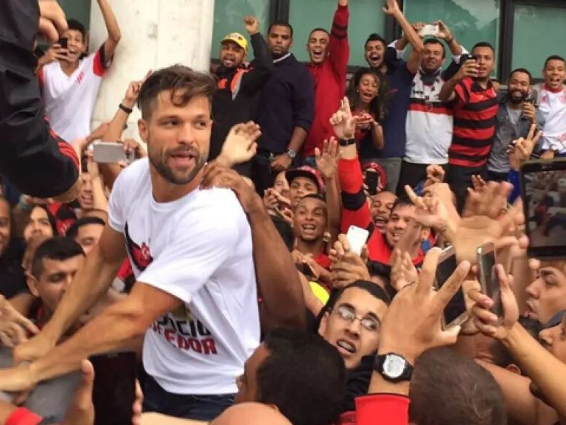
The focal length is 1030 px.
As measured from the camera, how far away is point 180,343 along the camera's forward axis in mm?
3356

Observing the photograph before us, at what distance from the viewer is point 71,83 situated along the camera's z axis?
291 inches

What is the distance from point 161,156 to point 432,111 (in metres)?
5.38

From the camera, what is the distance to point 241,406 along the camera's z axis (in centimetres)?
248

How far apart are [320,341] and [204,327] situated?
1.66ft

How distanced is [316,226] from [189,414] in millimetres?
2450

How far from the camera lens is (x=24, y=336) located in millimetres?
3329

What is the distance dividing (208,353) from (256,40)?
15.6ft

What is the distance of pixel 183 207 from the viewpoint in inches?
127

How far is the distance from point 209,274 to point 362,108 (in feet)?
16.7

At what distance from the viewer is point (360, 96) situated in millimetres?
8002

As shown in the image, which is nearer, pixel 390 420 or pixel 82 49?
pixel 390 420

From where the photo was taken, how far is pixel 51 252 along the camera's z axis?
13.4 feet

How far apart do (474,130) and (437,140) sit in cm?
37

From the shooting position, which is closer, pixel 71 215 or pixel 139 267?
pixel 139 267

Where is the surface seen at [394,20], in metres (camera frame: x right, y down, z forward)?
(1.10, -1.88, 10.13)

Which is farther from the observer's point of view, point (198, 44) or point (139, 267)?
point (198, 44)

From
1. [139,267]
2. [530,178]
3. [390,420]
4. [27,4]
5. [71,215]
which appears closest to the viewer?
[27,4]

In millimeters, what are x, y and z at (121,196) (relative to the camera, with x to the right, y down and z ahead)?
(-551, -54, 3516)

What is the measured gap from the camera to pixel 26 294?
4.26m

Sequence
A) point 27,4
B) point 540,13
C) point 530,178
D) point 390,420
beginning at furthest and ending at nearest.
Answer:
point 540,13 > point 530,178 > point 390,420 > point 27,4

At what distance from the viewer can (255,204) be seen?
3.40 meters

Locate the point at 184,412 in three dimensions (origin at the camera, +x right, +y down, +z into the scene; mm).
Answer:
(-319, 649, 3348)
